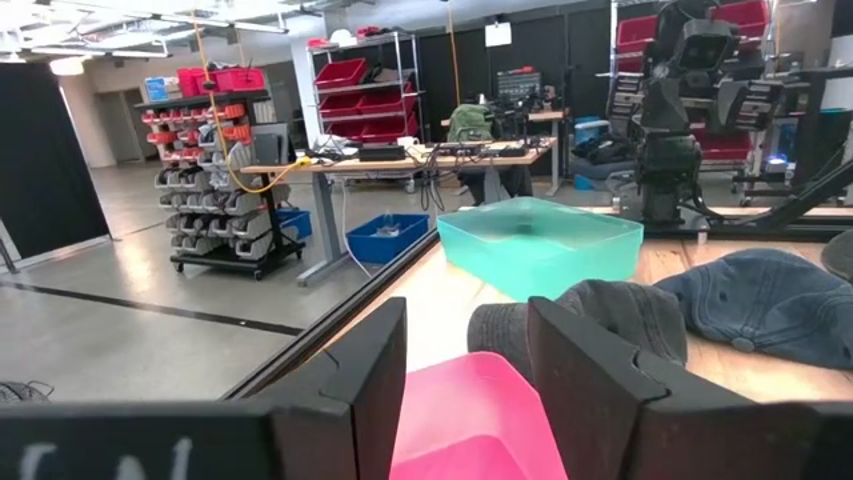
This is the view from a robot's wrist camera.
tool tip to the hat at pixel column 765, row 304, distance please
41.8 centimeters

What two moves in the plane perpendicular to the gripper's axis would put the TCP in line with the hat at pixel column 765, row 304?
right by 30.1 centimeters and down by 13.2 centimeters

